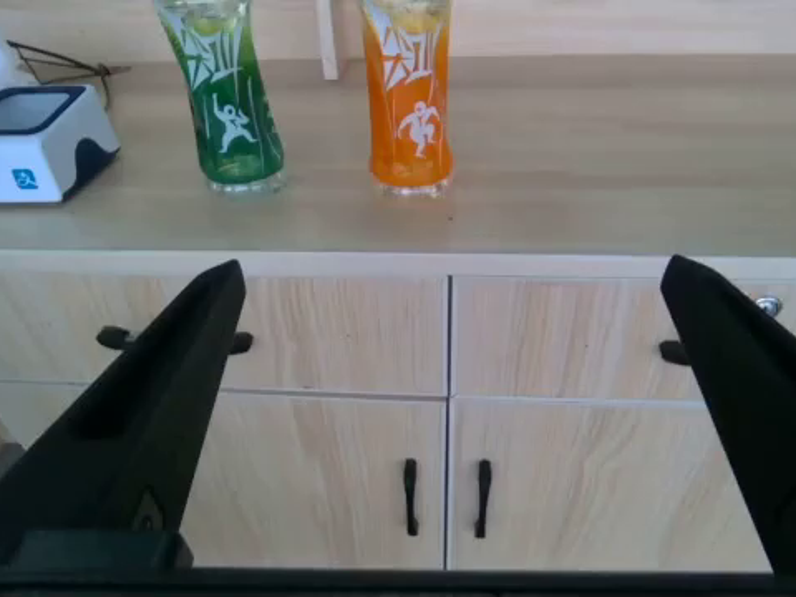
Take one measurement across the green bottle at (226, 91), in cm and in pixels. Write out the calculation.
Real size ≈ 5.6 cm
Endpoints: (189, 101), (263, 83)
Apparent size = √((263 − 189)² + (101 − 83)²) = 76 px
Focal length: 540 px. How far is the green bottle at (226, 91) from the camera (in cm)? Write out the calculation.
Depth = focal length × real size ÷ apparent size = 540 × 5.6 ÷ 76 = 39.8 cm
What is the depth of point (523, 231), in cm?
40.6
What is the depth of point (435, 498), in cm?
49.8
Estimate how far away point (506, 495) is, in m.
0.49
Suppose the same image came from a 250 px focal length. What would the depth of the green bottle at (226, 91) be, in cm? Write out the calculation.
Depth = focal length × real size ÷ apparent size = 250 × 5.6 ÷ 76 = 18.4 cm
